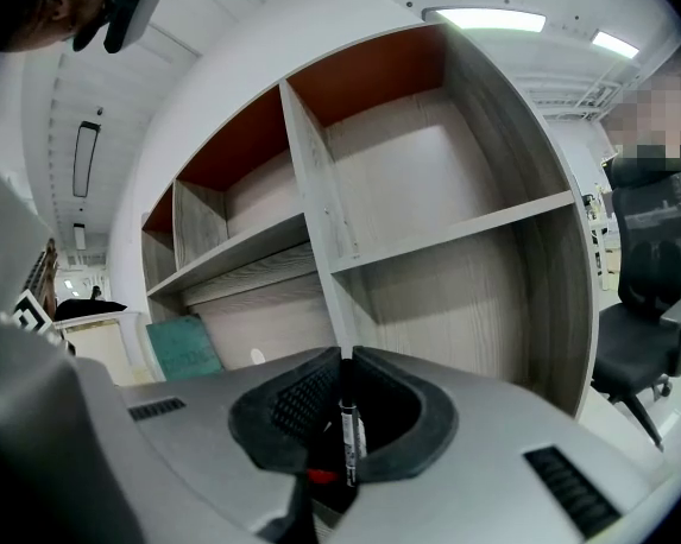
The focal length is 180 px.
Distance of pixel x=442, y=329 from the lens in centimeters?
The depth is 25.0 centimetres.
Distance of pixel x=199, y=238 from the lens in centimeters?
The depth is 32.7 centimetres.
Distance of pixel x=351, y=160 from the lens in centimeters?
The depth is 27.8 centimetres.
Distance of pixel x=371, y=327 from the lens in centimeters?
The depth is 24.9 centimetres.
